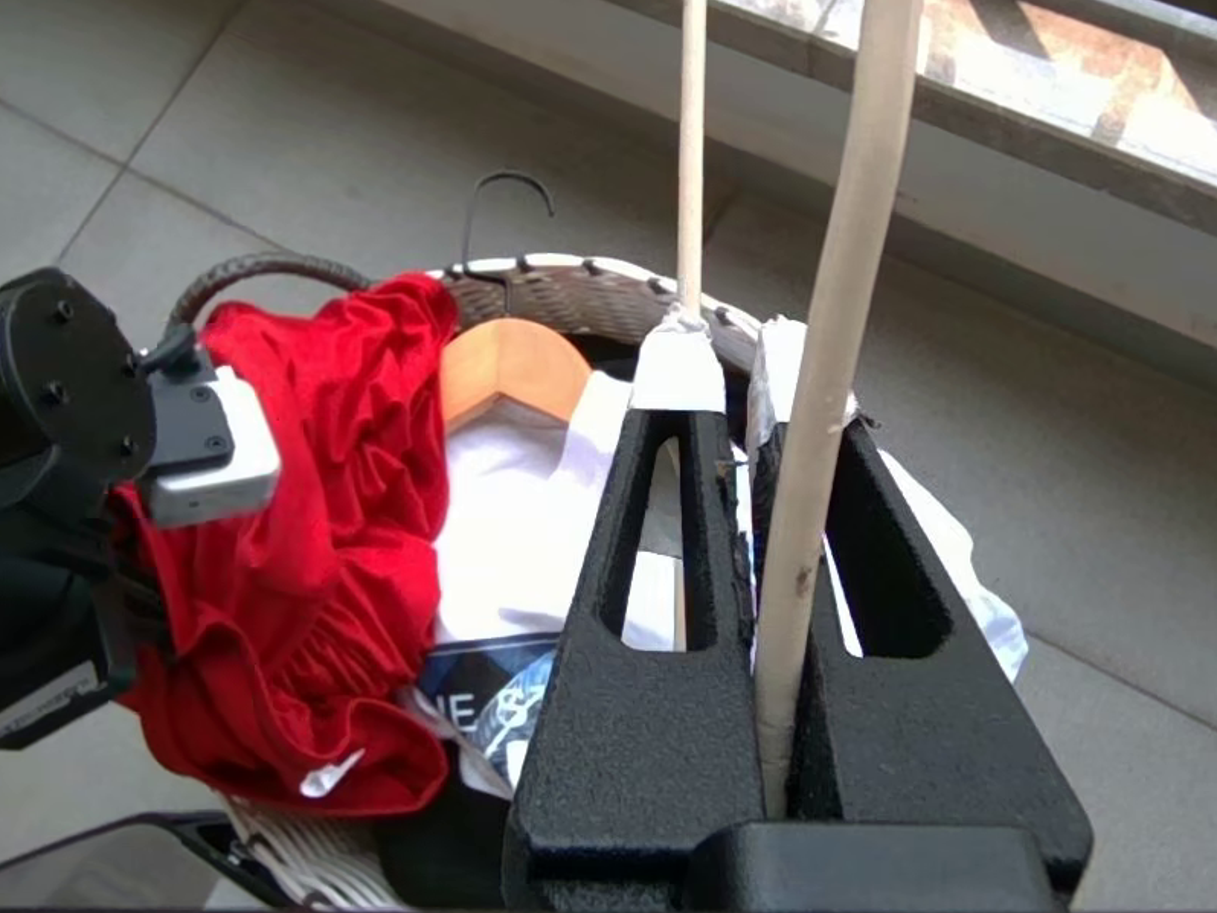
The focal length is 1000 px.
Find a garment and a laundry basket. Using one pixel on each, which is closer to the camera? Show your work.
Garment: pixel (340, 552), depth ≈ 44.0 cm
Laundry basket: pixel (584, 293), depth ≈ 52.6 cm
Comparison: 44.0 < 52.6
Closer to the camera: garment
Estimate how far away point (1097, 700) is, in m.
0.71
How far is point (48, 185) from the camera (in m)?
1.02
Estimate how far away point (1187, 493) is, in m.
0.74
